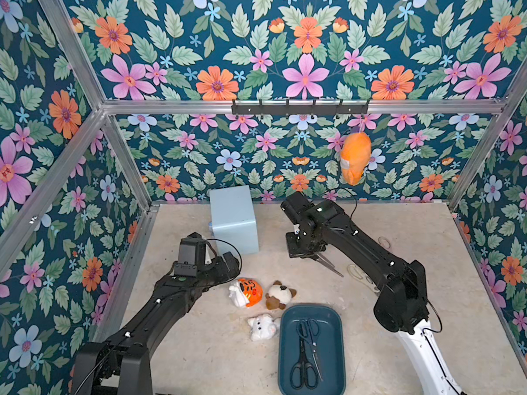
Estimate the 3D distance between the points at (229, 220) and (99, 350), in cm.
55.7
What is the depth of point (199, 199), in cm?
126.0
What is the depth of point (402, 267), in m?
0.610
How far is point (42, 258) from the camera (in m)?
0.760
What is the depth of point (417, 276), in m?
0.598
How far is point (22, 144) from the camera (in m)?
0.700
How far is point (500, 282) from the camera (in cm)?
101.8
